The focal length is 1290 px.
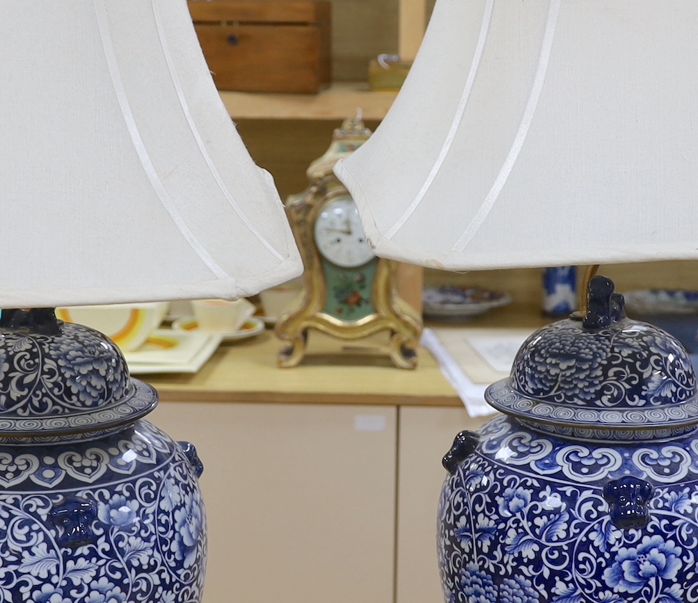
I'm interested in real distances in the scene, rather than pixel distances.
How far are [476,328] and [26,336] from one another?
1602mm

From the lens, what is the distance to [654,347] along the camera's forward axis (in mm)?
928

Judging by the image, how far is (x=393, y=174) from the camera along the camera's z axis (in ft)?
2.85

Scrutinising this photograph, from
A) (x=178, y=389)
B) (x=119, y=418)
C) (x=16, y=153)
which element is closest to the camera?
(x=16, y=153)

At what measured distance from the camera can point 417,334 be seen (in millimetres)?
2124

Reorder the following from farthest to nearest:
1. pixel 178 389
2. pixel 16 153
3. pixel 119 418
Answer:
pixel 178 389 > pixel 119 418 > pixel 16 153

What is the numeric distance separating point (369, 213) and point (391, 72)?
53.1 inches

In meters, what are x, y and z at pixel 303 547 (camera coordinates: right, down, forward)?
(-0.07, 0.39, 2.02)

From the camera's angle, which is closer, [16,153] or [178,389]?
[16,153]

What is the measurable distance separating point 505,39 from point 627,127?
0.10 m

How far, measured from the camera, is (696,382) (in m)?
0.94

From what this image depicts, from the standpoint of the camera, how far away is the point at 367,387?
2.01 metres

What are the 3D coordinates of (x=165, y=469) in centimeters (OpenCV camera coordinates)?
(-13, 12, 90)

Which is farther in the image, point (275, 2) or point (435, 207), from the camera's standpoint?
point (275, 2)

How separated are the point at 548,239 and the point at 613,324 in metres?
0.22

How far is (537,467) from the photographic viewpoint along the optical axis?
35.1 inches

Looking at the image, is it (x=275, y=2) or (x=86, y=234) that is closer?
(x=86, y=234)

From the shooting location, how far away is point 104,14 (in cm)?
75

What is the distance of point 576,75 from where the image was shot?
80cm

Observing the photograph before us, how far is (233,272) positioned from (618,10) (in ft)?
0.93

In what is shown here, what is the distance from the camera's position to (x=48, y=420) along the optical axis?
2.84ft

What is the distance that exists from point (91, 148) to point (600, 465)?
0.40 m

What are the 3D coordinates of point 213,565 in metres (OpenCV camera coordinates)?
(-0.22, 0.43, 2.06)
